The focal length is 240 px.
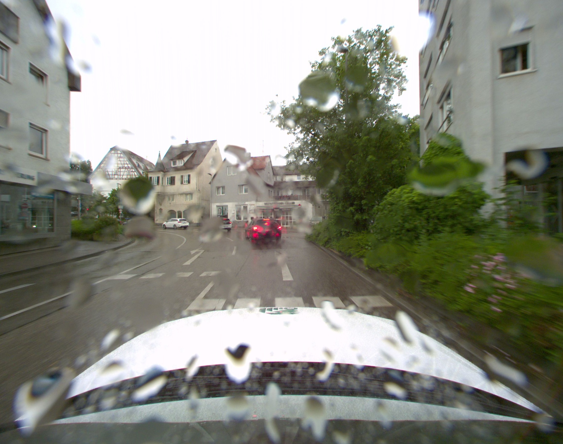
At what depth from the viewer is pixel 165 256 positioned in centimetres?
1000

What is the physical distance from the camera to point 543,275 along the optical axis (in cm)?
244

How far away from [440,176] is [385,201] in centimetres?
132

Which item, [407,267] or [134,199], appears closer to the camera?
[407,267]

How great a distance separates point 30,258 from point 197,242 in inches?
294

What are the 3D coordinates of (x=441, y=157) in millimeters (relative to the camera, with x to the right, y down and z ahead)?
(4591, -1838, 6929)

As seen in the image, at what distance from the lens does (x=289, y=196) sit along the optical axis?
4177 centimetres

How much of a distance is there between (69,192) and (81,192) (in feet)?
3.12

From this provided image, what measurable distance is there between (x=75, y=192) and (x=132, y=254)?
5504 millimetres

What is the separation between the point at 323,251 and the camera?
10178mm

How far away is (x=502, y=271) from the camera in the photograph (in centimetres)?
288

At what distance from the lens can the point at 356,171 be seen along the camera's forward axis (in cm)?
833

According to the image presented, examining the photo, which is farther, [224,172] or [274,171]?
[274,171]

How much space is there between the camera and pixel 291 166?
1647cm

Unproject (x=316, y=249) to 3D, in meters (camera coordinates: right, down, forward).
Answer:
(1.54, 1.22, 10.78)

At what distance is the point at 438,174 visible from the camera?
6782 mm

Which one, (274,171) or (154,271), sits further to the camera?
(274,171)

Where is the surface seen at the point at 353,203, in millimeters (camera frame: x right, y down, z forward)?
(2518, -667, 8440)

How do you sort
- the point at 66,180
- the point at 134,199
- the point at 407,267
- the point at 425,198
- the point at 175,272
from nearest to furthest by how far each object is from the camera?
the point at 407,267 < the point at 425,198 < the point at 175,272 < the point at 66,180 < the point at 134,199

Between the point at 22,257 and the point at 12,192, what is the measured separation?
10.00 ft

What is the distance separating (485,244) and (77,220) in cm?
2325

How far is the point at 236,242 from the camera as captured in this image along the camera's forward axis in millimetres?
14699

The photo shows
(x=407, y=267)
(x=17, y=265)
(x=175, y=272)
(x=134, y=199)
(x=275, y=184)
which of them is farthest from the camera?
(x=134, y=199)
